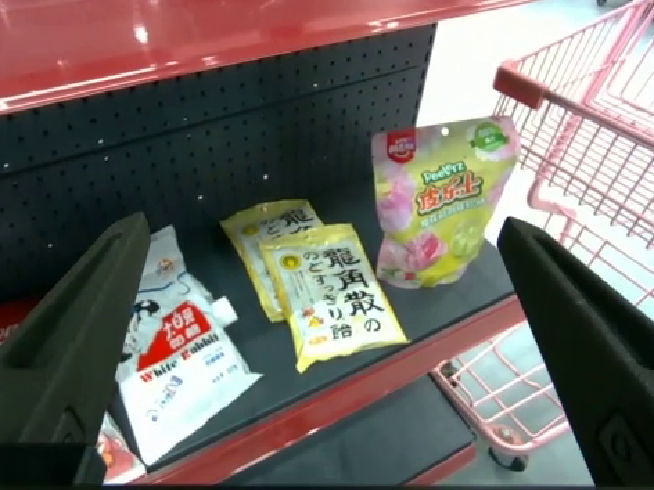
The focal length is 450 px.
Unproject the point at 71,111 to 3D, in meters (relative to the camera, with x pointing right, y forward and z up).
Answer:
(-0.266, 0.451, 0.139)

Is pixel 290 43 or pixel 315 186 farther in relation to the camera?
pixel 315 186

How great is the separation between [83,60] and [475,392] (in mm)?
1032

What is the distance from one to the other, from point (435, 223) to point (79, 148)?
1.327ft

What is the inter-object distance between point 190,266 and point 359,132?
307 mm

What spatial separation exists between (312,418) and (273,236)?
236 mm

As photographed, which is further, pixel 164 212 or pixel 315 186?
pixel 315 186

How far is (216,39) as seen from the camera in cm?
17.2

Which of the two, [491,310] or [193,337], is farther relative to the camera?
[491,310]

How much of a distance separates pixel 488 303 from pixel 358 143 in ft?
0.946

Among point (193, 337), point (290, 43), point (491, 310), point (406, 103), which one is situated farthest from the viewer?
point (406, 103)

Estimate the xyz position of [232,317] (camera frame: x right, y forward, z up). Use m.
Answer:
(-0.109, 0.509, -0.083)

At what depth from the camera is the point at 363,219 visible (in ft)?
2.147

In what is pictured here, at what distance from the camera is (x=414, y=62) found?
644mm

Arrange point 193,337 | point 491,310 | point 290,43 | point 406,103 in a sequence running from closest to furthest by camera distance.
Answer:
1. point 290,43
2. point 193,337
3. point 491,310
4. point 406,103

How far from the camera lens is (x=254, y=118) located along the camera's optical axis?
22.29 inches

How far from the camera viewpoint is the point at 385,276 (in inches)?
22.77

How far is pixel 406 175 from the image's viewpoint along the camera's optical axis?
49.2 centimetres

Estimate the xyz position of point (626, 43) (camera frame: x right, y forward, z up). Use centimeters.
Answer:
(44.9, 72.4, 30.4)

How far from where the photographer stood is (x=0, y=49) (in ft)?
0.462

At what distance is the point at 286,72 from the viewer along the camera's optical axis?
552mm

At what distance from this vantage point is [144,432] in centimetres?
41.8

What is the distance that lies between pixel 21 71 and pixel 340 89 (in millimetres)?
496
